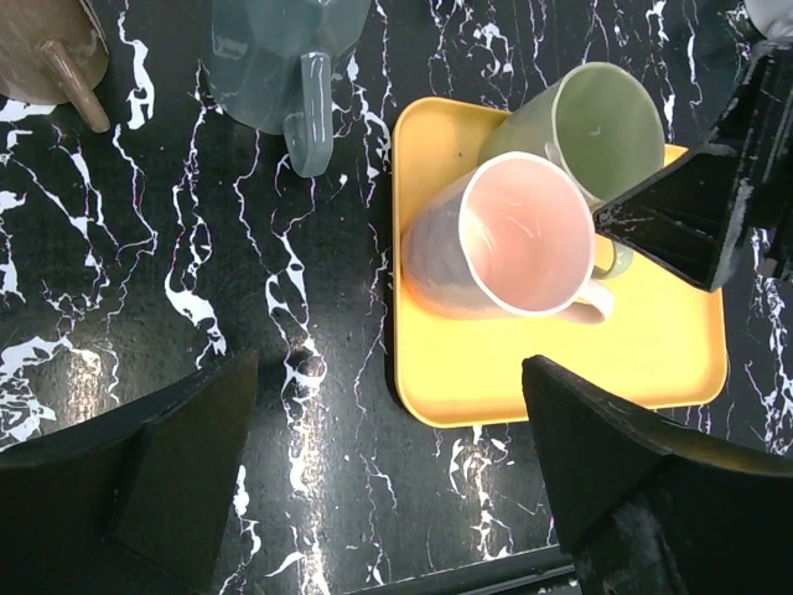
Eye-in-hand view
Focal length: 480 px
Toward the handle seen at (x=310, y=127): must the brown mug shift left or right in the frame? Answer: Right.
Does forward motion of 30cm put the gripper's fingertips on the far side of the point level with the brown mug? Answer yes or no. Answer: Yes.
Advancing 20cm: do the gripper fingertips stop short of the handle? Answer yes or no. Answer: No.
